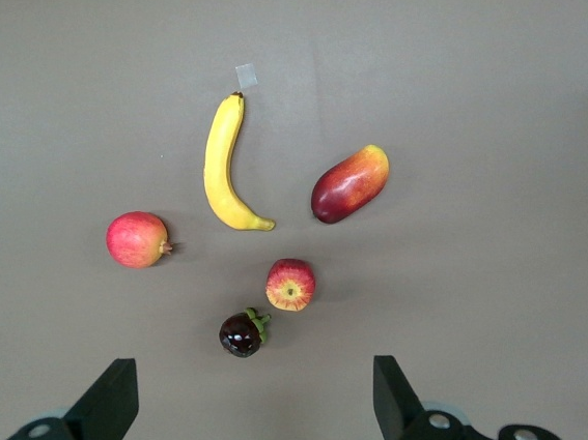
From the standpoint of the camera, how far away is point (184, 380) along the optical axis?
2.031ft

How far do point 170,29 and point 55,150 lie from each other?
23.7cm

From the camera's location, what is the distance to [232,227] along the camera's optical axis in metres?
0.550

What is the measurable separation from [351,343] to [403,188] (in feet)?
0.789

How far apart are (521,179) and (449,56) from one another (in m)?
0.194

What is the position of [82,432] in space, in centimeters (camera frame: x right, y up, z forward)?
(-5.9, -6.0, 11.1)

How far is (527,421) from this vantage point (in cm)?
61.9

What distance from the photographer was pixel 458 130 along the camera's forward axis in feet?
1.790

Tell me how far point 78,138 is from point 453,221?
0.542 m

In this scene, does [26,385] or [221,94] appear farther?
[26,385]

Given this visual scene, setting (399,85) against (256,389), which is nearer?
(399,85)

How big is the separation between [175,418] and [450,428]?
63.1 cm

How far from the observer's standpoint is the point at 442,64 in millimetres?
531

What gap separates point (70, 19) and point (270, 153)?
32.6 centimetres

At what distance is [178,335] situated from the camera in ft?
1.989

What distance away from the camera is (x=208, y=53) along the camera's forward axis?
534 mm

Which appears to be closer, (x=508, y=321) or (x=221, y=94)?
(x=221, y=94)

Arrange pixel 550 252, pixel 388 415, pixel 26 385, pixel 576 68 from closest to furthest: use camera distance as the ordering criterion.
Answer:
1. pixel 388 415
2. pixel 576 68
3. pixel 550 252
4. pixel 26 385

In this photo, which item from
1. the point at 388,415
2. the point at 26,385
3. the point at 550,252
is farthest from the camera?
the point at 26,385

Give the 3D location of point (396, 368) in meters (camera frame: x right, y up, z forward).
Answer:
(0.035, -0.051, 0.140)

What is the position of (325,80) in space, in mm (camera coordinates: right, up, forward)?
(42, 188, 538)

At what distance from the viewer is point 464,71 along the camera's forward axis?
53.2 centimetres

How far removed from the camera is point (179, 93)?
0.544m
